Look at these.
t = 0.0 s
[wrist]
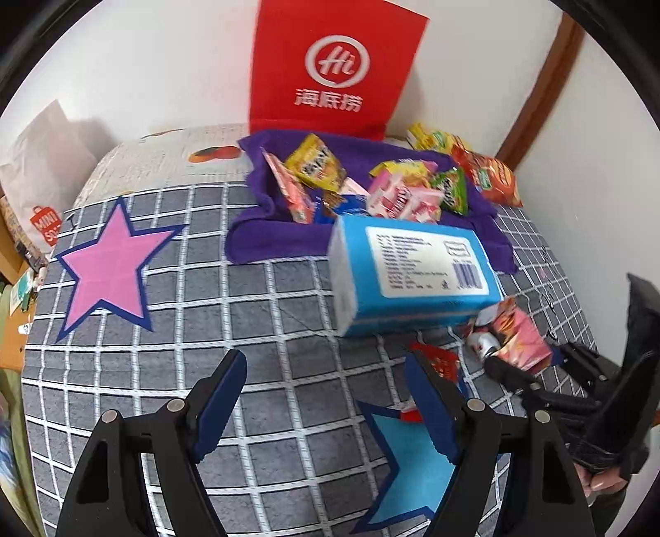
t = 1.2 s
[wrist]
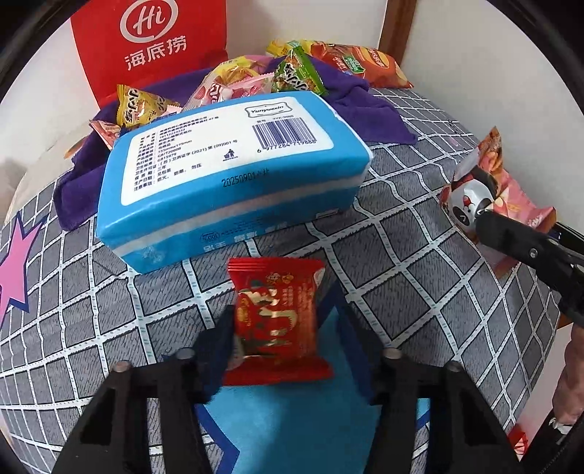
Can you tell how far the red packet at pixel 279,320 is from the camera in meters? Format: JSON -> {"value_m": 0.102}
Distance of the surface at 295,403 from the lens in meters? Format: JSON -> {"value_m": 0.097}
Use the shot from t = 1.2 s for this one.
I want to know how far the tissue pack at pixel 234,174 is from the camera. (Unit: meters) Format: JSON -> {"value_m": 0.096}
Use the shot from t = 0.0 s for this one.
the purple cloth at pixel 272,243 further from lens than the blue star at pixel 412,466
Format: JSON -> {"value": true}
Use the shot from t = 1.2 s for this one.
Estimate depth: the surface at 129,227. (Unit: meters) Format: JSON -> {"value_m": 0.088}
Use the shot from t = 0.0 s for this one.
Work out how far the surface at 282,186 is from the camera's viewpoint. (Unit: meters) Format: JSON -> {"value_m": 0.260}
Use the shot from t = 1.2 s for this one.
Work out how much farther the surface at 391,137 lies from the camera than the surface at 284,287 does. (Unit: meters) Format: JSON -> {"value_m": 0.092}
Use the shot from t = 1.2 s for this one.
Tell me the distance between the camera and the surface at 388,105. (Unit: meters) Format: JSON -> {"value_m": 0.184}
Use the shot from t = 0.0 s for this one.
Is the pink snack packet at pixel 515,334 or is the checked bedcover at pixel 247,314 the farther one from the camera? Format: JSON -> {"value": "checked bedcover"}
